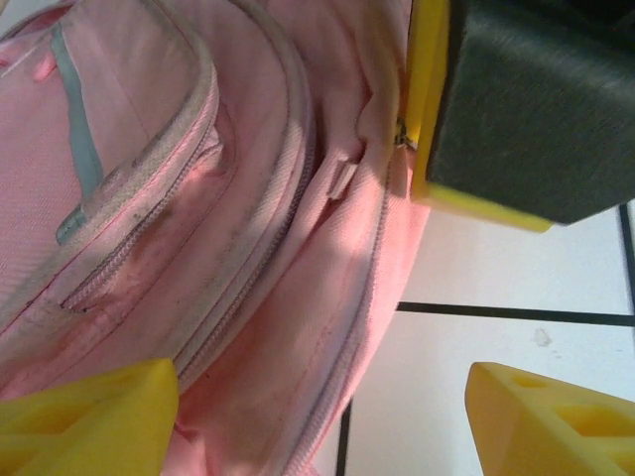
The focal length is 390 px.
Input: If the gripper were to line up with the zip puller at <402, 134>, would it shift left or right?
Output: Right
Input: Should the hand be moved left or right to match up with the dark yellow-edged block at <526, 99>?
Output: Right
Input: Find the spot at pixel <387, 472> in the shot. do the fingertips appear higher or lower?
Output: Higher
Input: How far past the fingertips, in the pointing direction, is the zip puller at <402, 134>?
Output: 0.041 m
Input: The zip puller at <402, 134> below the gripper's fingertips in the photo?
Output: No
